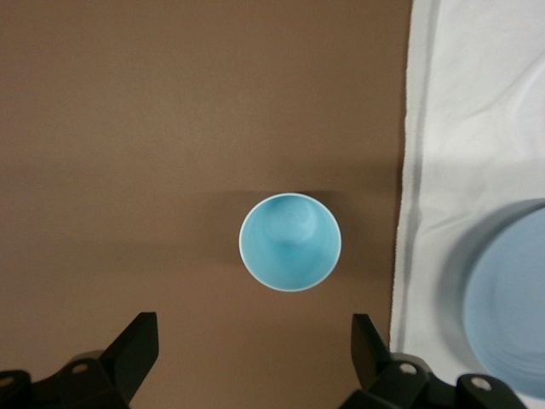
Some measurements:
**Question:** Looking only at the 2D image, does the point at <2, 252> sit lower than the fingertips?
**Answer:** No.

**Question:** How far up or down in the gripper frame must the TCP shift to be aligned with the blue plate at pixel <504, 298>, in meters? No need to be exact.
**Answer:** Down by 0.04 m.

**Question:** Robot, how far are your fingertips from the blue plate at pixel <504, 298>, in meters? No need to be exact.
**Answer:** About 0.28 m.

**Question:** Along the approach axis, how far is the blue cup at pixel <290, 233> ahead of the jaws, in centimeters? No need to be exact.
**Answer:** About 17 cm.

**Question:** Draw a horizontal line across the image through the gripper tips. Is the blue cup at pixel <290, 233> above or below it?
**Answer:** Above.

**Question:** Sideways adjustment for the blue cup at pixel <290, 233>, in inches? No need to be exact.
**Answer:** Right by 1 in.

